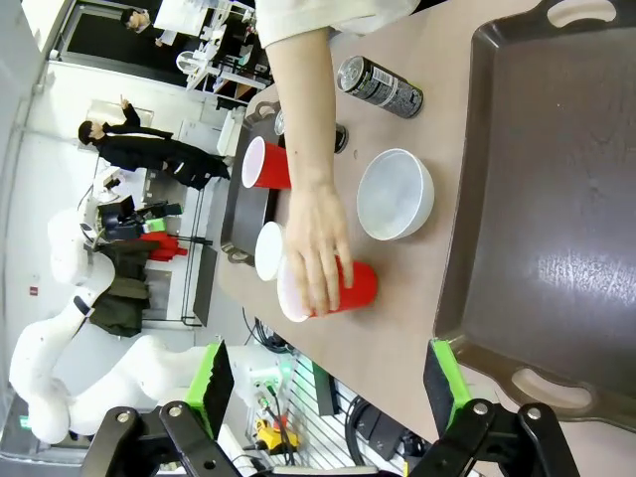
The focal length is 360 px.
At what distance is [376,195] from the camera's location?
1.555 feet

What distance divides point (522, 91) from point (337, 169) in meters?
0.34

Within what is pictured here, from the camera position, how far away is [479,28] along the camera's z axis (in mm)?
340

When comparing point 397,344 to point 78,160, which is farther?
point 78,160

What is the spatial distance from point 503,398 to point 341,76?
1.361ft

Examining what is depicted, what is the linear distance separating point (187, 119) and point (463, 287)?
148.75 inches

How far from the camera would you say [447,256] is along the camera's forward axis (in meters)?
0.36

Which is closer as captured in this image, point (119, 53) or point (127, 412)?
point (127, 412)

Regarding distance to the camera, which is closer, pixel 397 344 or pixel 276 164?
pixel 397 344

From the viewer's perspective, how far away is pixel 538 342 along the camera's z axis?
28.9cm

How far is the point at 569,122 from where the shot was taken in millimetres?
276

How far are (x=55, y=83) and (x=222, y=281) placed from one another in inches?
139.68

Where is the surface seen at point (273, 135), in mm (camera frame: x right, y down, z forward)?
(-115, -260, 814)

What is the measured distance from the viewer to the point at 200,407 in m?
0.10

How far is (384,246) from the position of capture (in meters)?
0.48

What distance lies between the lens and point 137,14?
2.64 metres

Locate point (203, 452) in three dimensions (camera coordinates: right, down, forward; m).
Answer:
(-0.029, 0.050, 0.075)

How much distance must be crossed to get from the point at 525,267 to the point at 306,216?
251mm

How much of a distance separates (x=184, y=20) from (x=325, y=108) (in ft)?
9.18

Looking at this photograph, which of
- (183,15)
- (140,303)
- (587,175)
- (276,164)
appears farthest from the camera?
(140,303)

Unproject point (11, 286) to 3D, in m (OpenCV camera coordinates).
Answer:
(-3.306, 0.427, 2.788)

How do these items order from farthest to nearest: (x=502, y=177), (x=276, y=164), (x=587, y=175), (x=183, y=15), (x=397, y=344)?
(x=183, y=15)
(x=276, y=164)
(x=397, y=344)
(x=502, y=177)
(x=587, y=175)

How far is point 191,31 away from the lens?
2464mm
